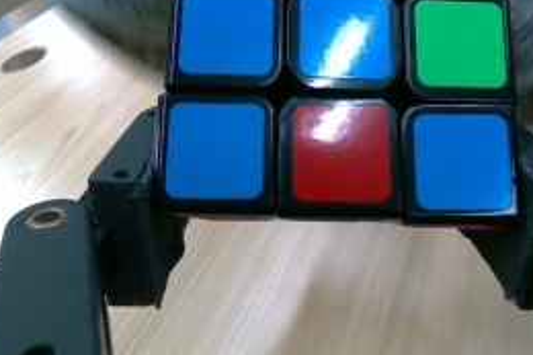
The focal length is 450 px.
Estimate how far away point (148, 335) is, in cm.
20.2
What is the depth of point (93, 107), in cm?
36.6
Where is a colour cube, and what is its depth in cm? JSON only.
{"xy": [337, 101], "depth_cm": 7.8}
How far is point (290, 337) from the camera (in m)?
0.189
